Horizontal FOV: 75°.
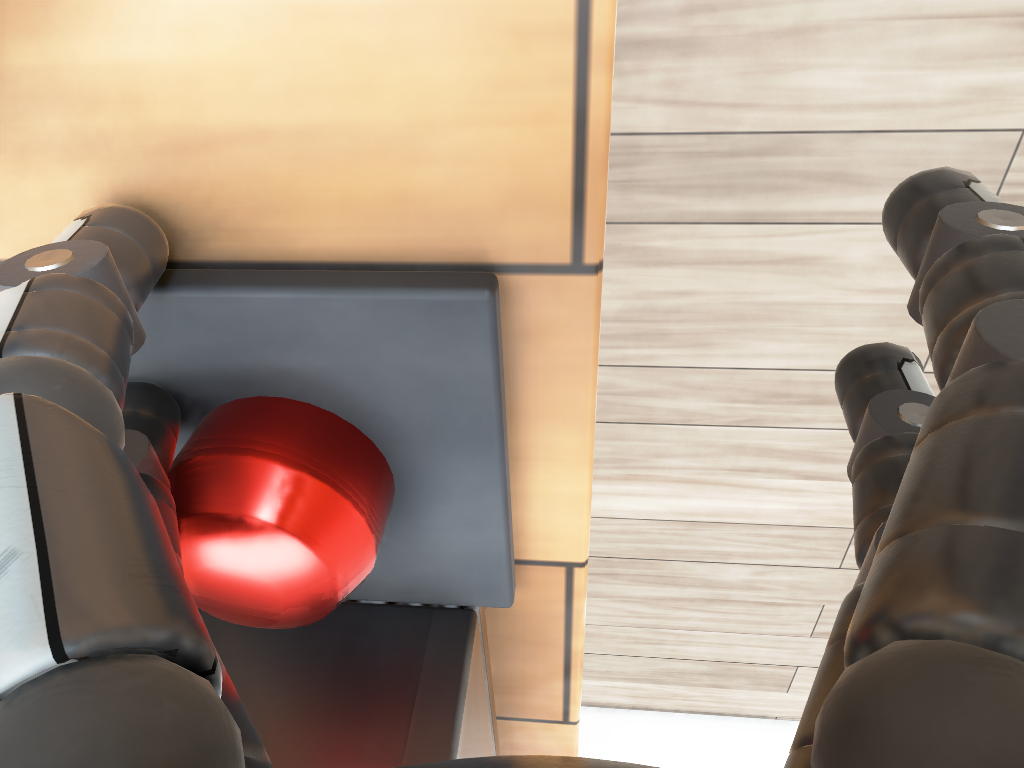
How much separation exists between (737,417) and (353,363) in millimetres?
1143

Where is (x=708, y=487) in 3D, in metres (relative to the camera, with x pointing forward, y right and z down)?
(1.303, 0.384, 0.202)

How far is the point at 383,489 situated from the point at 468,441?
0.022 metres

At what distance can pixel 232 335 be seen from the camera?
0.133 m

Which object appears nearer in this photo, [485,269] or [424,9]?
[424,9]

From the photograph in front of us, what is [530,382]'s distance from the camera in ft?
0.476

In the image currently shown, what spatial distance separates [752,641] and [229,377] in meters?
1.716

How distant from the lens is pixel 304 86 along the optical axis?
0.364 feet

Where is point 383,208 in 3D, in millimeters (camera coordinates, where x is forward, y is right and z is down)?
(123, -24, -32)

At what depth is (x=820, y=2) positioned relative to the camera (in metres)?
0.794

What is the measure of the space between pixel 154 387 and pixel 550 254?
0.290ft

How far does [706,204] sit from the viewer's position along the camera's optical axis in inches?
37.69

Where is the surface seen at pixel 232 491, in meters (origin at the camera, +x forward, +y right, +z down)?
(0.125, -0.052, 0.020)

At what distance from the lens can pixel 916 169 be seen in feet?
2.959

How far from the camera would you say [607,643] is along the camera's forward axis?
5.467ft

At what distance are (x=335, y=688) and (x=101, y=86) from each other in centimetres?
14.0

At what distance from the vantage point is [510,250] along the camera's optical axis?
0.126m

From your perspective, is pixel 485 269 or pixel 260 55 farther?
pixel 485 269

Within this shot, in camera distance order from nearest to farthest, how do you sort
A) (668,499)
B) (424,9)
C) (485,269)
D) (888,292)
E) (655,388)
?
(424,9)
(485,269)
(888,292)
(655,388)
(668,499)

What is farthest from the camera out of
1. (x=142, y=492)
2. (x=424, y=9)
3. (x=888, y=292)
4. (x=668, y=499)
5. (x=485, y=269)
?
(x=668, y=499)

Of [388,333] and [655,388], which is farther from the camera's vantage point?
[655,388]

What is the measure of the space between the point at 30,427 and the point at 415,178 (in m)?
0.073

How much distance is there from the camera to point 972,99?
0.844 meters
